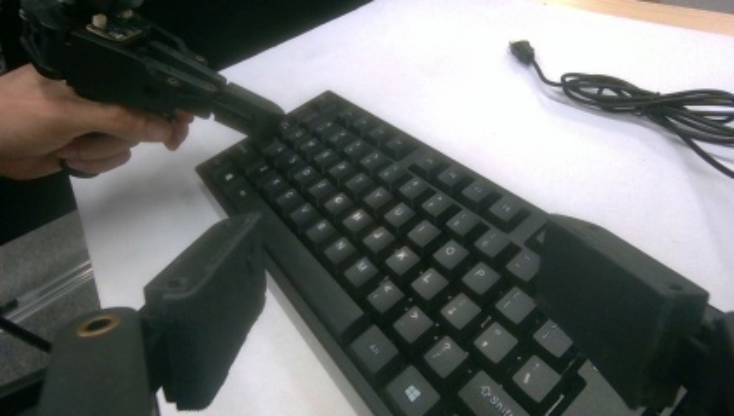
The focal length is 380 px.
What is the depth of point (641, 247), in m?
0.193
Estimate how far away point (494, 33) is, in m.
0.384
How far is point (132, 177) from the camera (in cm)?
31.2
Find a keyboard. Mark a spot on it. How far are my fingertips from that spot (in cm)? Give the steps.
Where the fingertips would meet: pixel (396, 230), depth ≈ 11.2 cm
Keyboard: pixel (404, 241), depth ≈ 19.8 cm
Forward = object depth - fingertip depth = 19.8 - 11.2 = 8.6 cm
Right of the fingertips ≈ 1.1 cm
Down from the fingertips ≈ 1.1 cm
Distance = √(forward² + right² + down²) = √(8.6² + 1.1² + 1.1²) = 8.7 cm
